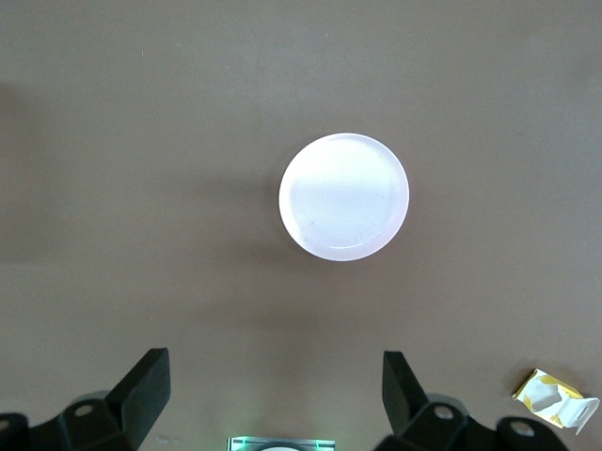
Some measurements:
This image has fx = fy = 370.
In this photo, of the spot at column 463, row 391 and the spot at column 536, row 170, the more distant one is the spot at column 463, row 391.
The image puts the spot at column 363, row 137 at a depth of 49.7cm.
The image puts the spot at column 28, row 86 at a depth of 47.8cm.
